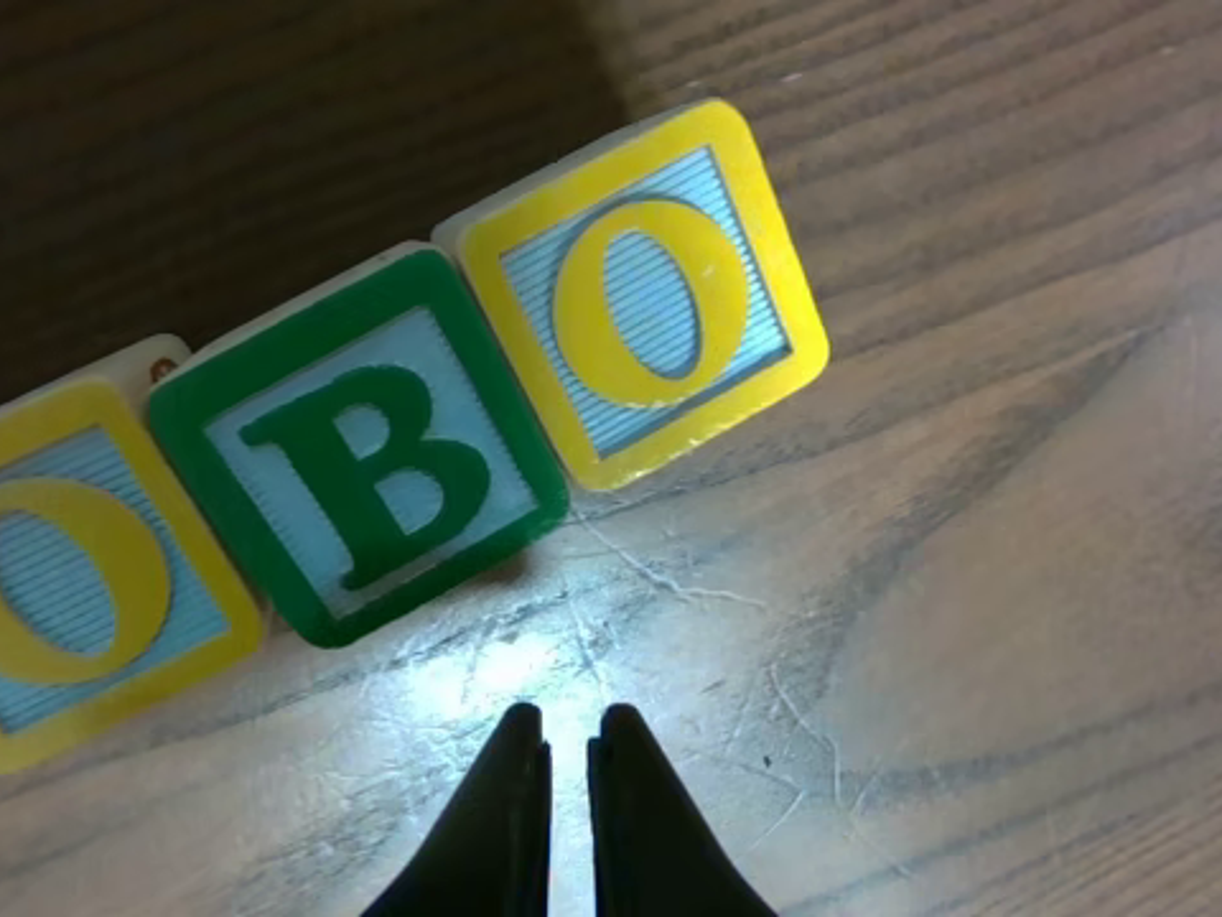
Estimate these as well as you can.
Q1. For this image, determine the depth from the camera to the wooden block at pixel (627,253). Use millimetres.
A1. 78mm

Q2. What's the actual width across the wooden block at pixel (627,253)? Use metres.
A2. 0.030m

